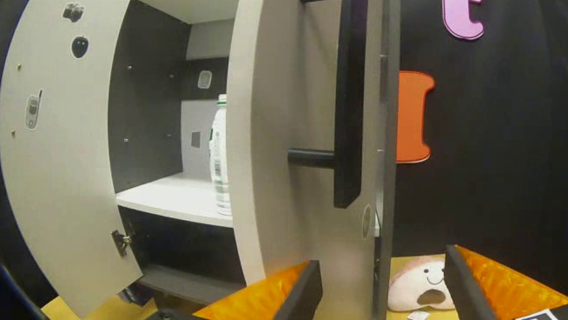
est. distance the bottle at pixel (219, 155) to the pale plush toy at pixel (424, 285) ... 52 cm.
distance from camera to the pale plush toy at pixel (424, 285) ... 51 cm.
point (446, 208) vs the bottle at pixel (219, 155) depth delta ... 33 cm.
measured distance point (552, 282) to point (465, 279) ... 110 cm.
